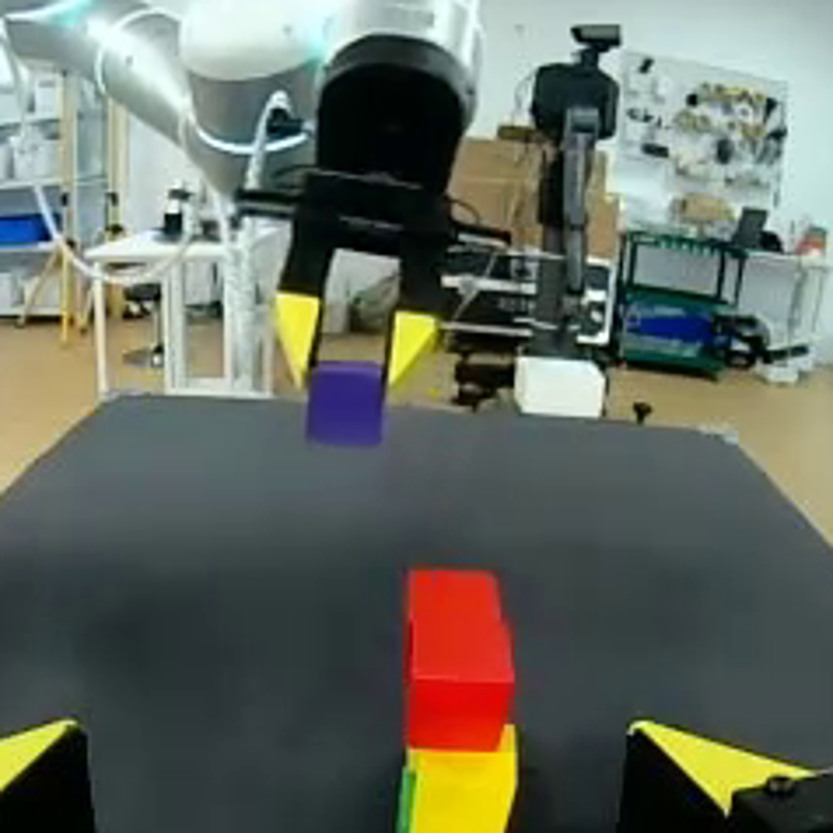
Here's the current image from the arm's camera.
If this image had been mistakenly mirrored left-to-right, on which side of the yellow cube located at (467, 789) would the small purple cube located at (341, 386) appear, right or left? Right
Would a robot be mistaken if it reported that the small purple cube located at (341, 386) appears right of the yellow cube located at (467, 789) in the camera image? Yes
